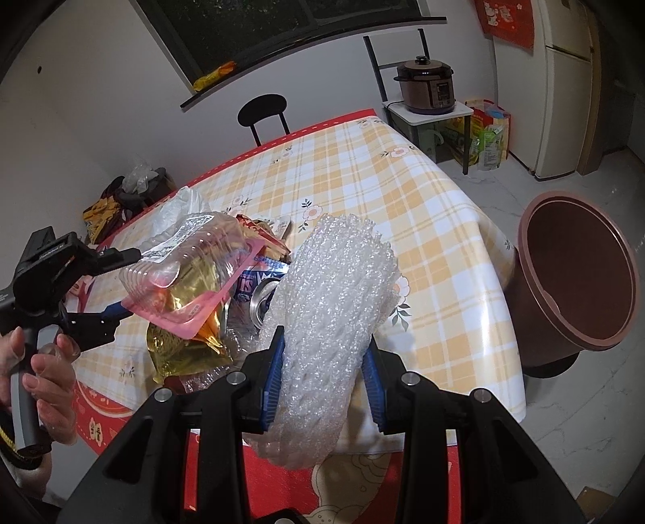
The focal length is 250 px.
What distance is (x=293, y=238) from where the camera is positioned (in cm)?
35.0

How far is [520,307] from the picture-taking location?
0.268 m

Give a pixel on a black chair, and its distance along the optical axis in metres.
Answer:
[263, 112], 0.931 metres

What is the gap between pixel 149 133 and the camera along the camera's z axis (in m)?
1.060

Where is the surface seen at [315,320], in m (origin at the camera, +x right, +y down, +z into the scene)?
(-0.003, 0.024, 0.110)

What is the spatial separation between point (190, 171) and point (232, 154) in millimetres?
301

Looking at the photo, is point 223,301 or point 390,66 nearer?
point 223,301

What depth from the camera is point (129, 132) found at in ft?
3.280

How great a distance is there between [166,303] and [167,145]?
1481 millimetres

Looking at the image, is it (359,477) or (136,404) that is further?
(136,404)

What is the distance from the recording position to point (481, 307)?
0.180 m

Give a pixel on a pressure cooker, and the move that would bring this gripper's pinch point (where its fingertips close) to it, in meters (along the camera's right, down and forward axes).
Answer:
(427,86), offset (0.473, -0.849, 0.687)

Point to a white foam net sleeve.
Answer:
[334,290]

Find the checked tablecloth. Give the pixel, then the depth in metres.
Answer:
[403, 193], 0.299 metres

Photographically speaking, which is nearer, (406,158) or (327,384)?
(327,384)

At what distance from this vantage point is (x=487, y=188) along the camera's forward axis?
1142mm

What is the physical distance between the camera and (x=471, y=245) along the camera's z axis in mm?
206

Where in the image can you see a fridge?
(564,80)

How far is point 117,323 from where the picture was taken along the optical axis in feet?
0.655

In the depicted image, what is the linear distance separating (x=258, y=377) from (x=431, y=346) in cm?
17.0

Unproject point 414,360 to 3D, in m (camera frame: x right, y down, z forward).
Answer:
(0.084, 0.083, 0.201)

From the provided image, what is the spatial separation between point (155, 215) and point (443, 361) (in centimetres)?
82.8

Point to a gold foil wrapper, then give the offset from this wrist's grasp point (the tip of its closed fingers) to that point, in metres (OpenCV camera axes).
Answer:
[177, 351], offset (-0.135, 0.041, 0.065)
